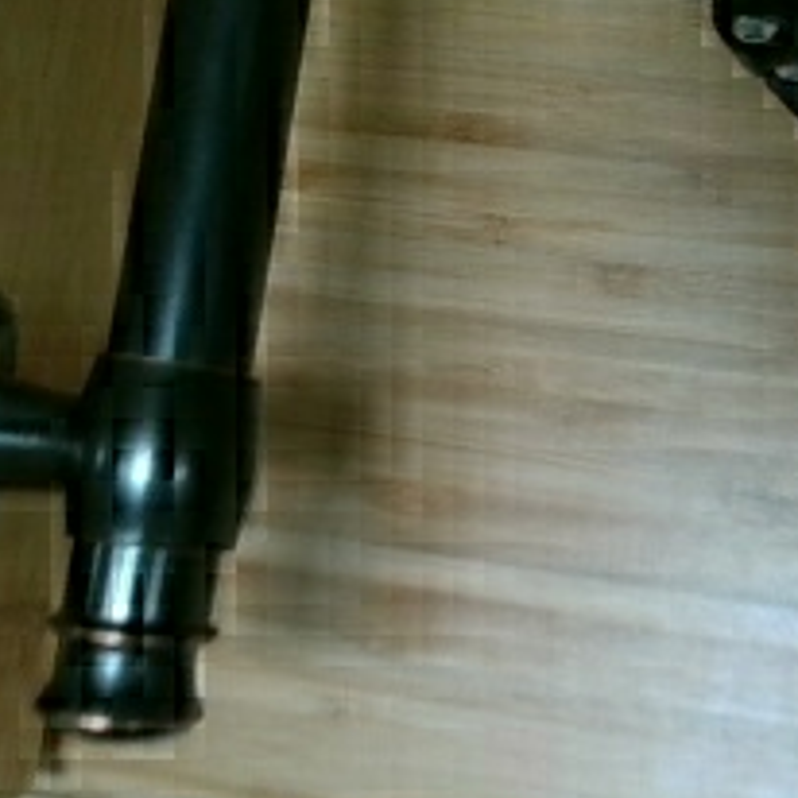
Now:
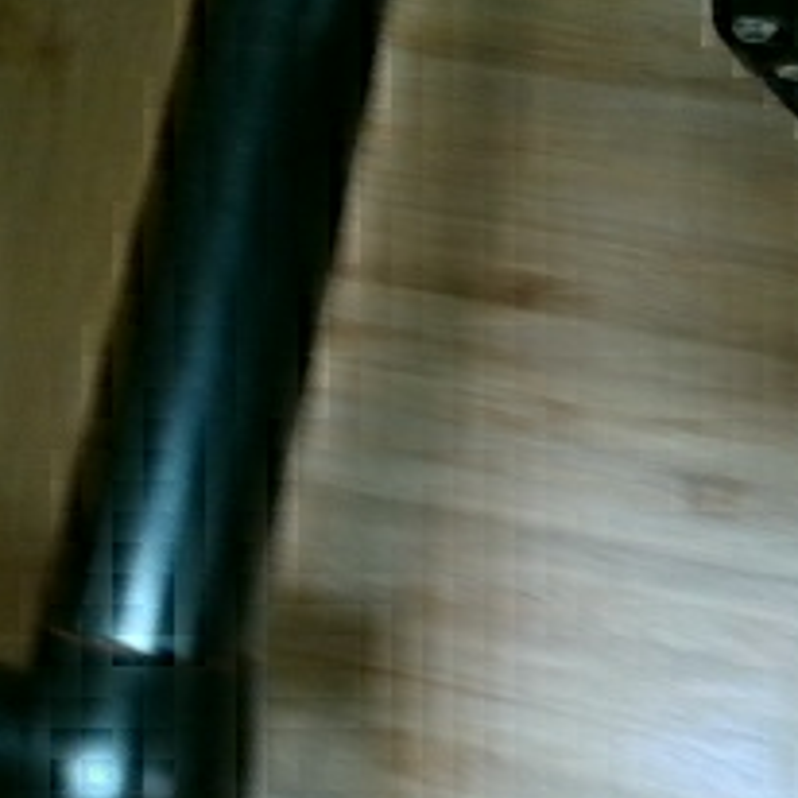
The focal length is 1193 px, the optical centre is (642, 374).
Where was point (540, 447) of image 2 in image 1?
[482, 253]
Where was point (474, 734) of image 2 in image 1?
[447, 477]
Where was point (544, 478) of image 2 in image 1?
[486, 277]
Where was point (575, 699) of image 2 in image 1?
[520, 444]
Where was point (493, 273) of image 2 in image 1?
[437, 117]
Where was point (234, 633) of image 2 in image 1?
[232, 356]
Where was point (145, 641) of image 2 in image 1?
[169, 363]
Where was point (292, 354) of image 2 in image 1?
[258, 158]
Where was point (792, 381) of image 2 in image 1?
[677, 184]
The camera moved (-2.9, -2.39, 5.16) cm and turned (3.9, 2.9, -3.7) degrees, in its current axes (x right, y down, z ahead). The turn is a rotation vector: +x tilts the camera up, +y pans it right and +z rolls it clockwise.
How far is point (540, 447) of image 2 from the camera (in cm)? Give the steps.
Same point in image 1: (482, 253)
Lens distortion: small
Without the rotation = (482, 253) rotated by (-3.9, -2.9, 3.7) degrees = (427, 322)
Parallax in y = 322 − 447 = -125 px
Pixels from centre = 322 − 374 = -52 px
Depth = (focal length × move down − pixels from centre × move ahead) / parallax = (1193 × (-2.39) − (-52) × 5.16) / (-125) = (-2851.27 − (-268.32)) / (-125) = -2582.95 / (-125) = 20.7 cm
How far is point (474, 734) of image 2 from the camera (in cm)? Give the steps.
Same point in image 1: (447, 477)
Lens distortion: small
Without the rotation = (447, 477) rotated by (-3.9, -2.9, 3.7) degrees = (374, 546)
Parallax in y = 546 − 734 = -188 px
Pixels from centre = 546 − 374 = 172 px
Depth = (focal length × move down − pixels from centre × move ahead) / parallax = (1193 × (-2.39) − 172 × 5.16) / (-188) = (-2851.27 − 887.52) / (-188) = -3738.79 / (-188) = 19.9 cm
